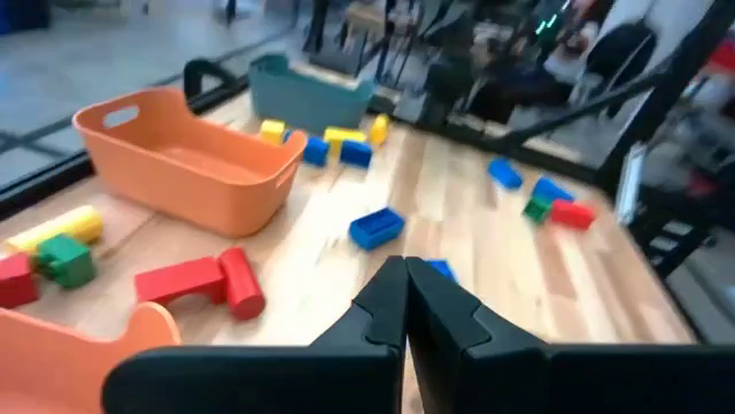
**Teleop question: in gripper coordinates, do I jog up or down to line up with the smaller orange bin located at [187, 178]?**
The gripper should go down.

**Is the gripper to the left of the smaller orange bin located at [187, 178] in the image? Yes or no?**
No.

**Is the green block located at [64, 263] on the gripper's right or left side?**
Left for the green block located at [64, 263].

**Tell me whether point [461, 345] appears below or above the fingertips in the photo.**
In the photo, point [461, 345] is below the fingertips.

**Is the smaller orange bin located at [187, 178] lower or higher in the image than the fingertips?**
In the image, the smaller orange bin located at [187, 178] appears higher than the fingertips.

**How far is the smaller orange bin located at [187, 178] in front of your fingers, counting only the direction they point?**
9.4 inches more.

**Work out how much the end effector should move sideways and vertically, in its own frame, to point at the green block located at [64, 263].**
Move 9.7 inches left and 3.1 inches down.

